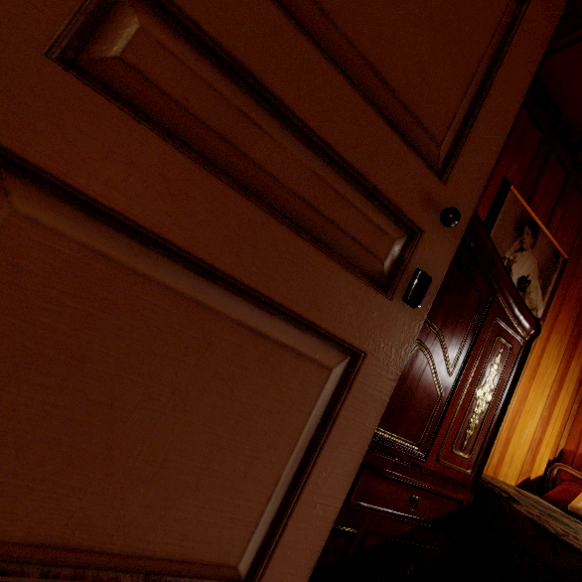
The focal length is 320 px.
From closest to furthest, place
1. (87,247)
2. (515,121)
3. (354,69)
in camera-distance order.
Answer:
1. (87,247)
2. (354,69)
3. (515,121)

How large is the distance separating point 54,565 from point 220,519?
0.29m

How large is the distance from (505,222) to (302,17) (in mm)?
2036

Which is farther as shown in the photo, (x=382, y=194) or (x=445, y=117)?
(x=445, y=117)

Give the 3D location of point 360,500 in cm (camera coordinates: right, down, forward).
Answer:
(23, 71, 109)

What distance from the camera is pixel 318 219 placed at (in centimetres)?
72

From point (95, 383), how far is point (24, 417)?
107 mm

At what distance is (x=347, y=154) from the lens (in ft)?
2.39

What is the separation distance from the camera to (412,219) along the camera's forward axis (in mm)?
840

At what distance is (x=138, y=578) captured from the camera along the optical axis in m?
0.64

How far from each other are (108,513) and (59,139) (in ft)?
2.13

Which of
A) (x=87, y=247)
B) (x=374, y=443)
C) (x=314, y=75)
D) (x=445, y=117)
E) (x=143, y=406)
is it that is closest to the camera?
(x=87, y=247)

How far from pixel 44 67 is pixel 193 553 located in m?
0.92

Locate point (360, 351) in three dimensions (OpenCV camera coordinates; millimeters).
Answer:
(176, 152, 813)

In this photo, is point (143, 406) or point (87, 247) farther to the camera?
point (143, 406)

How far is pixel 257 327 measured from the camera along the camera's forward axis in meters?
0.68

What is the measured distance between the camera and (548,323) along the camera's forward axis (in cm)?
252

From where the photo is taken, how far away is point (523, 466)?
101 inches

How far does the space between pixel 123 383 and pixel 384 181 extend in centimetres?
72

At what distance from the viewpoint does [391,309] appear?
0.84 m

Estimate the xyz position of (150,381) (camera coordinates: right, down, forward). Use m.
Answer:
(-0.26, 0.17, 0.59)

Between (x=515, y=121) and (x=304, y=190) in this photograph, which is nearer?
(x=304, y=190)

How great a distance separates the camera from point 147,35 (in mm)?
530
